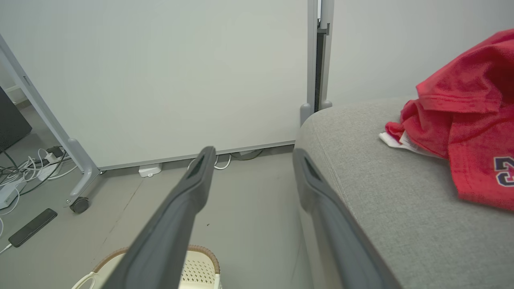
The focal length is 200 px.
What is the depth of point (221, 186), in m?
0.779
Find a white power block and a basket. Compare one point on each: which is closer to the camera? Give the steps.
White power block: pixel (149, 169), depth ≈ 88.6 cm
Basket: pixel (200, 269), depth ≈ 44.2 cm
Comparison: 44.2 < 88.6
Closer to the camera: basket
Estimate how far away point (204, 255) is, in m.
0.413
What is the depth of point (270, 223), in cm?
61.7
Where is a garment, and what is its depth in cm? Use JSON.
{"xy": [457, 119], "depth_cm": 21.4}
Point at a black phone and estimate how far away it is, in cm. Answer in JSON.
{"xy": [41, 220], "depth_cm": 74.0}
